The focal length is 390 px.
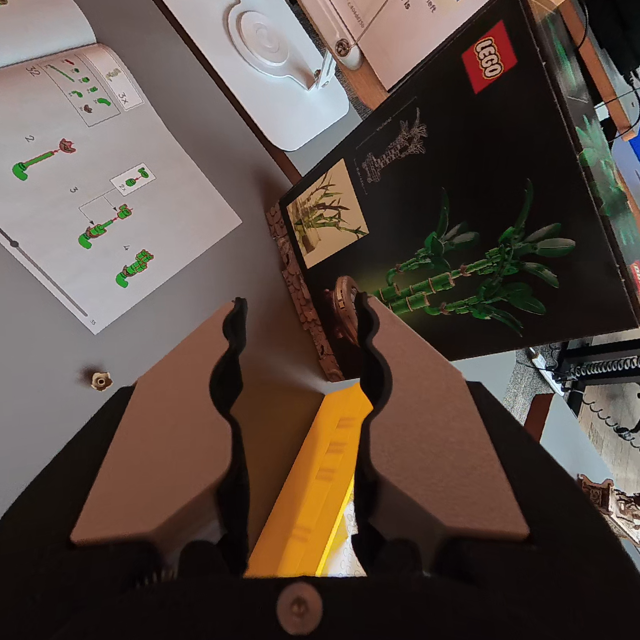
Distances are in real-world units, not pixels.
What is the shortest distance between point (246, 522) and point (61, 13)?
44.4 centimetres

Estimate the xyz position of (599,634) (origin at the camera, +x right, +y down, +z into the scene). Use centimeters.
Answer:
(3.6, 4.1, 5.1)

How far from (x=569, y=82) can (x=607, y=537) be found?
0.812ft

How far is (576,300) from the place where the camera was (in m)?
0.228

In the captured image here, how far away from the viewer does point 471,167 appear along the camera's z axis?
25.0 cm

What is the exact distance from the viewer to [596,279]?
0.219 metres

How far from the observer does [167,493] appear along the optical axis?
66mm

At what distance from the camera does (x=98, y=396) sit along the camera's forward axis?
0.924 feet

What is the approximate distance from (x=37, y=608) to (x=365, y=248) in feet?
0.984

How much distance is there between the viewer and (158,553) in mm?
60

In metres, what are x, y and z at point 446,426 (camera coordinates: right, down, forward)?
(0.026, 0.023, 0.082)

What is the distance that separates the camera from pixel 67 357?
0.275m

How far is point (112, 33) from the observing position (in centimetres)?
35.6

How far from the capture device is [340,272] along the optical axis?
351mm

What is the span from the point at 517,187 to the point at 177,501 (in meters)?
0.244

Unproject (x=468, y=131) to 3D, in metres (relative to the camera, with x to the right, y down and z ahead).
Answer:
(0.089, -0.114, 0.247)
